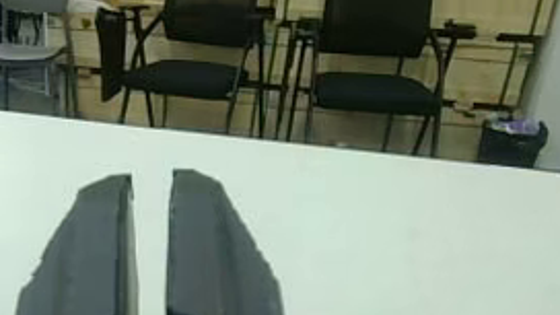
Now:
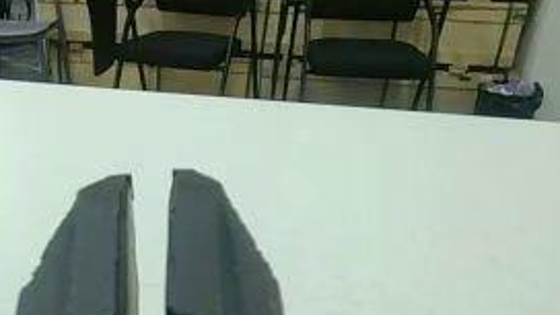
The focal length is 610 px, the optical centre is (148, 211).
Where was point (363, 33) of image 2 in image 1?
[369, 68]
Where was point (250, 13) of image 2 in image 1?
[257, 45]
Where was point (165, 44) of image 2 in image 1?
[173, 72]
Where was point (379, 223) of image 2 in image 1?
[402, 280]
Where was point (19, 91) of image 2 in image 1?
[32, 125]
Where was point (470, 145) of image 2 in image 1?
[489, 196]
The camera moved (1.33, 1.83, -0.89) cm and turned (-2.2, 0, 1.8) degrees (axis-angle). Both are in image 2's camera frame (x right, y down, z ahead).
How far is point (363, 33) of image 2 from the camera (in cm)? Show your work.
Same point in image 1: (369, 68)
Lens distortion: small
With the camera's turn undone = (369, 68) rotated by (2.2, 0, -1.8) degrees = (366, 36)
Parallax in x = 366 - 363 = 3 px, too small to triangulate
Depth ~ 277.1 cm
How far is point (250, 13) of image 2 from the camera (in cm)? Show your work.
Same point in image 1: (257, 45)
Lens distortion: small
With the camera's turn undone = (257, 45) rotated by (2.2, 0, -1.8) degrees = (253, 16)
Parallax in x = 253 - 250 = 3 px, too small to triangulate
Depth ~ 280.3 cm
